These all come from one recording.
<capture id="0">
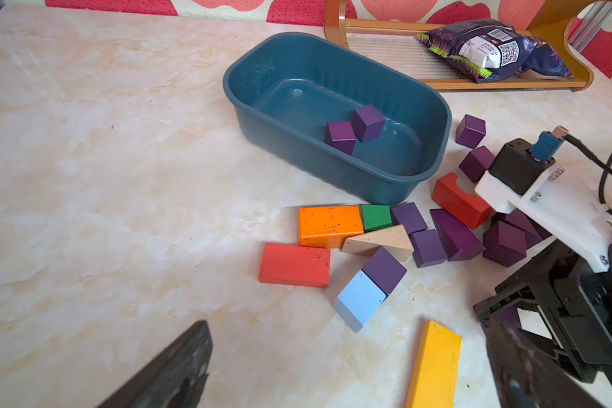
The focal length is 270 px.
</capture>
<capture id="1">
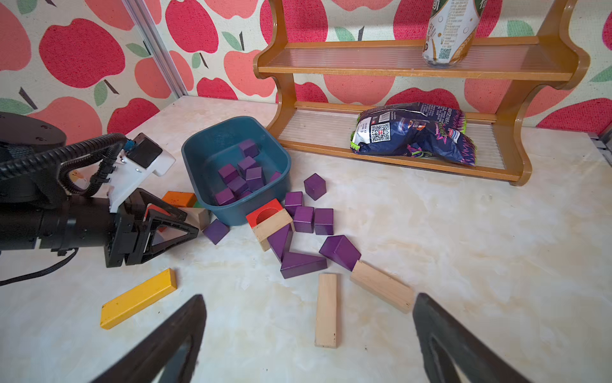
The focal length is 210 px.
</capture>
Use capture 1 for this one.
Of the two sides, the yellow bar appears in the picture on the left.
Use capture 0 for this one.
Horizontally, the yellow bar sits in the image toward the right.
